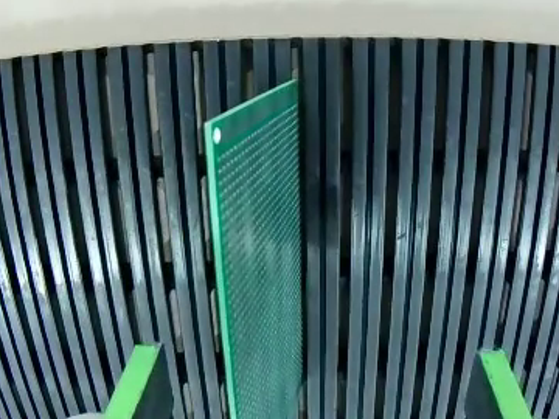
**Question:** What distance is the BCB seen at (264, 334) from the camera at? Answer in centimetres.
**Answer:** 16.1

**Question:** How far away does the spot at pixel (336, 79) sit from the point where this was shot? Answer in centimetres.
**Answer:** 17.4

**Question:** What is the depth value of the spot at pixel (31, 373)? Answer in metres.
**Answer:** 0.215

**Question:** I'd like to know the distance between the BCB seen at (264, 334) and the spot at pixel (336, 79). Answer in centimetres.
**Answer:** 8.2

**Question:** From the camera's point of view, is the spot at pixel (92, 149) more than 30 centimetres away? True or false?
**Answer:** False

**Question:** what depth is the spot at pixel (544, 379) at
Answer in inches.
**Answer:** 8.4

